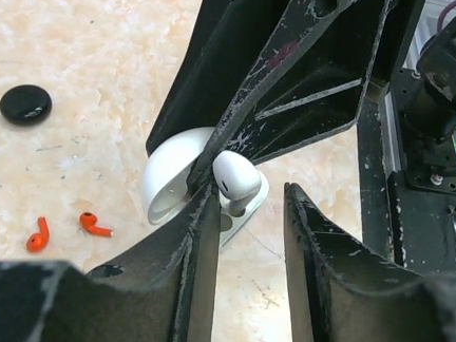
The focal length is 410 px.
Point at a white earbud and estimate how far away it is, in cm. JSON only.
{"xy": [238, 176], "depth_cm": 13.4}
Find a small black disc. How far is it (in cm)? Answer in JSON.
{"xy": [24, 103], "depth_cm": 42.2}
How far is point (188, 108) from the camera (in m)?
0.156
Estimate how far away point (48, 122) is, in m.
0.434
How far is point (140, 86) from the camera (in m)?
0.488
